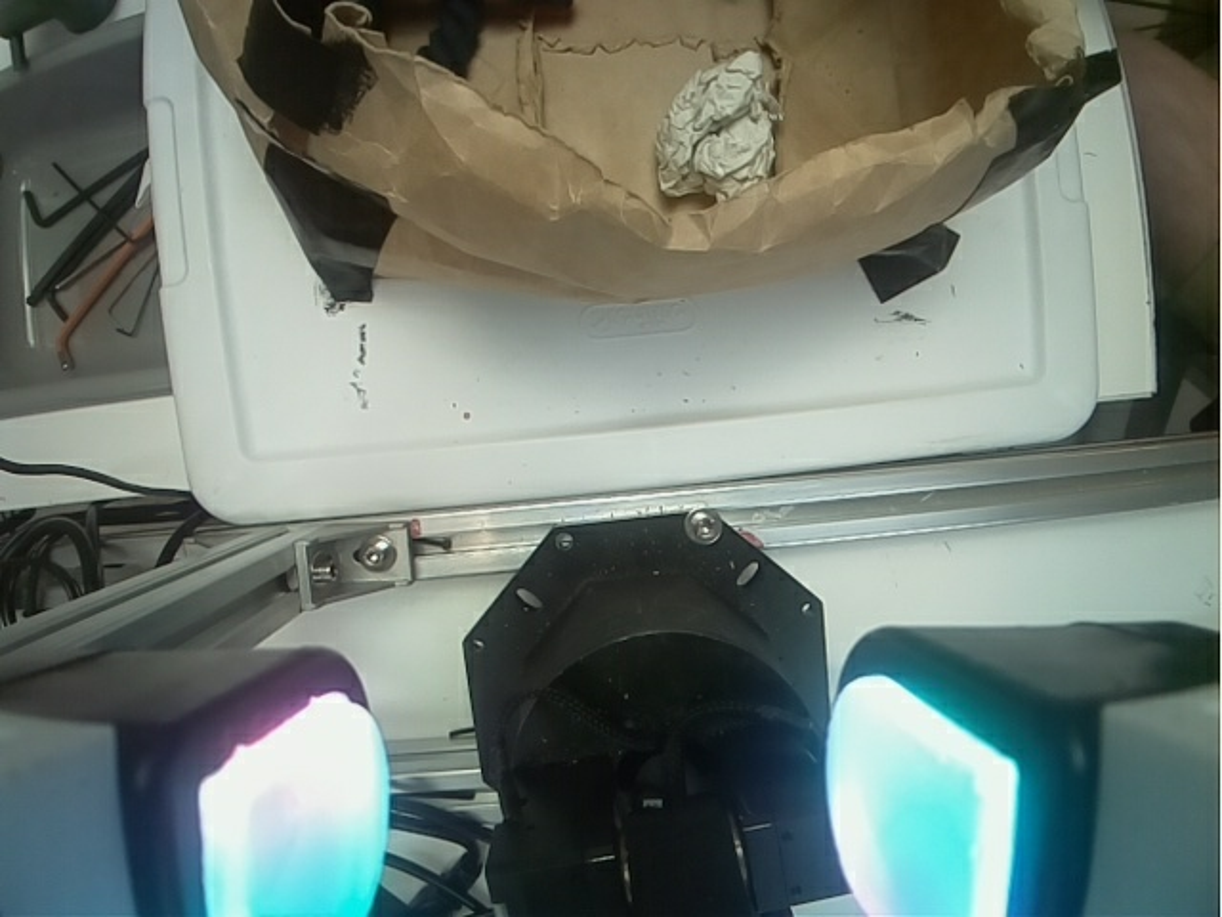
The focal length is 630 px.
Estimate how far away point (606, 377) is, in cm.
28.6
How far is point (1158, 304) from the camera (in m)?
0.28
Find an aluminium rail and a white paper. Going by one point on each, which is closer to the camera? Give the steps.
Aluminium rail: pixel (764, 507), depth ≈ 28.6 cm
White paper: pixel (720, 125), depth ≈ 24.1 cm
Depths: 24.1 < 28.6
Closer to the camera: white paper
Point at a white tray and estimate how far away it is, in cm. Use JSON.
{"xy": [631, 402], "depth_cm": 28.7}
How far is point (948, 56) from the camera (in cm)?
22.7
